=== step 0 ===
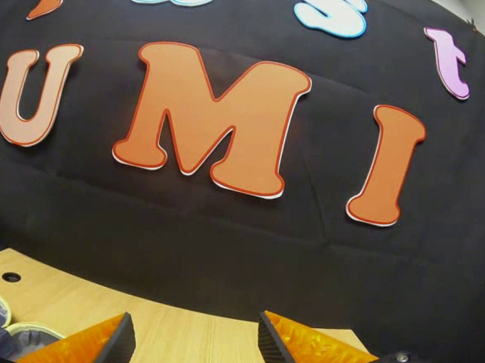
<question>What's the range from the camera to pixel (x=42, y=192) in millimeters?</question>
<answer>516</answer>
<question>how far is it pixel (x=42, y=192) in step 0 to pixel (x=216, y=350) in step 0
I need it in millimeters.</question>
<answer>588</answer>
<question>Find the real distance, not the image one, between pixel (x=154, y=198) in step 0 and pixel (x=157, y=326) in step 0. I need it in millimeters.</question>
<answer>337</answer>
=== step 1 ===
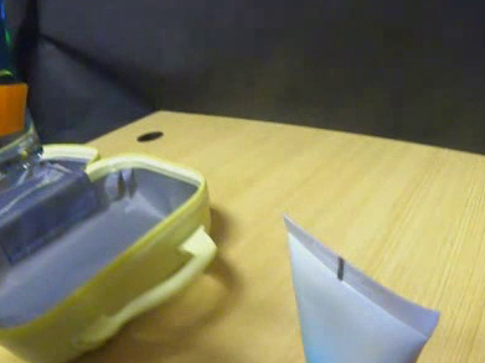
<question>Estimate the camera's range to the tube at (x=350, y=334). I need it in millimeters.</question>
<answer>96</answer>
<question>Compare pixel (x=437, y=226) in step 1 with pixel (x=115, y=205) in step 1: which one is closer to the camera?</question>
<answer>pixel (x=437, y=226) in step 1</answer>
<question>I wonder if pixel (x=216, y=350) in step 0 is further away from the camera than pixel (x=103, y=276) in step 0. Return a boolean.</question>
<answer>false</answer>
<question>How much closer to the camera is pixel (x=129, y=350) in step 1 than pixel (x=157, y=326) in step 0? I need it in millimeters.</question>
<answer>194</answer>
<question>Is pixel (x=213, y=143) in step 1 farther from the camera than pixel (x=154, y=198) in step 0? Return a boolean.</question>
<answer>true</answer>
